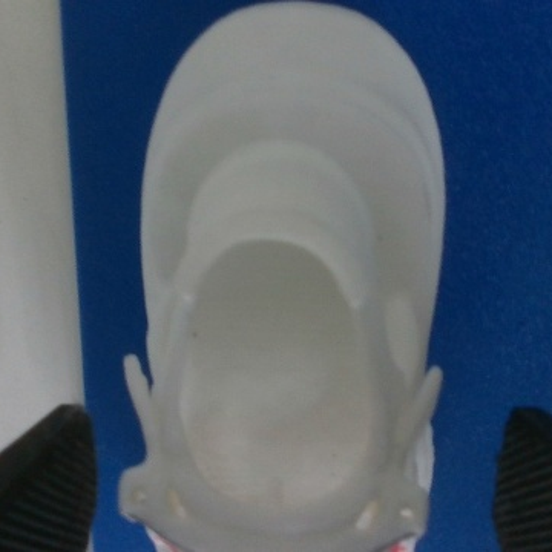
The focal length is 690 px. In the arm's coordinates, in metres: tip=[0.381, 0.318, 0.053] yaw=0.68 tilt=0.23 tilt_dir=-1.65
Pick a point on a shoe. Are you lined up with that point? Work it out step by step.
Shoe: at (293, 276)
Spot straight below the gripper: (312, 350)
Gap right in the image ≈ -0.005 m
Gap up in the image ≈ 0.017 m
Image right, in the arm's axes = (cos(yaw), sin(yaw)) = (cos(0.68), sin(0.68)) = (0.778, 0.629)
Image up, in the arm's axes = (-sin(yaw), cos(yaw)) = (-0.629, 0.778)
Move = gap right * image right + gap up * image up = -0.005 * (0.778, 0.629) + 0.017 * (-0.629, 0.778) = (-0.015, 0.010) m
New position = tip + move = (0.381, 0.318) + (-0.015, 0.010) = (0.366, 0.328) m
Length of the move = sqrt((-0.015)^2 + 0.010^2) = 0.018 m
Lined up (within 0.02 m)? 0.018 < 0.02, so yes
